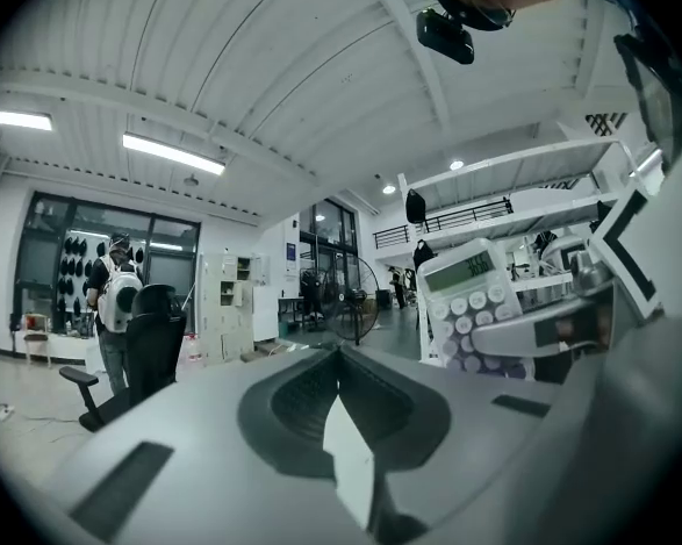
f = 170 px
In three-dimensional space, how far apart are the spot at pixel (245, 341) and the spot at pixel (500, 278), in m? 3.33
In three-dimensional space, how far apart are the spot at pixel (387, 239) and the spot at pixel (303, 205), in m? 5.42
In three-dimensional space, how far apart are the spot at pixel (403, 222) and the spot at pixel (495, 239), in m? 6.11
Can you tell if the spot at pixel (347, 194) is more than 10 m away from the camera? no
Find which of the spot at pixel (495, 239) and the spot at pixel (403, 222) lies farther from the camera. spot at pixel (403, 222)
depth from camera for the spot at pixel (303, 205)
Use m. 2.85
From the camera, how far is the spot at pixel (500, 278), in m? 0.13
